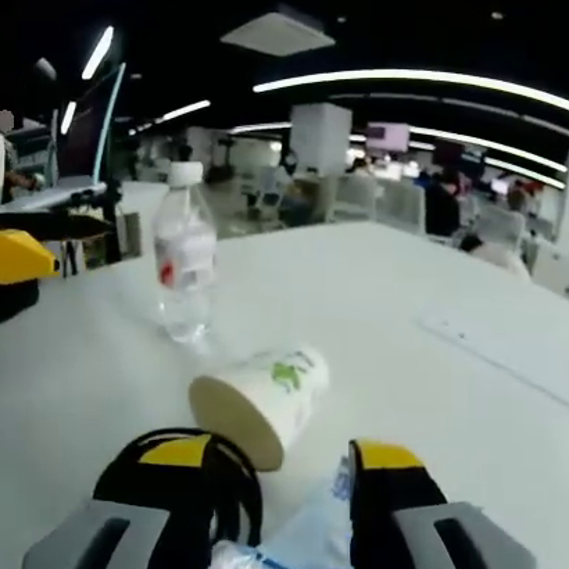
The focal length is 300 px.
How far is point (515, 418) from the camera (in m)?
0.204
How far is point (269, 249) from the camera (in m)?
0.591
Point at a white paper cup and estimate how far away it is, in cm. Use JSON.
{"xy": [261, 401], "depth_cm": 14.9}
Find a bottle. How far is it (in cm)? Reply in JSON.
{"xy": [183, 228], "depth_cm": 23.8}
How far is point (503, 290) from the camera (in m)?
0.510
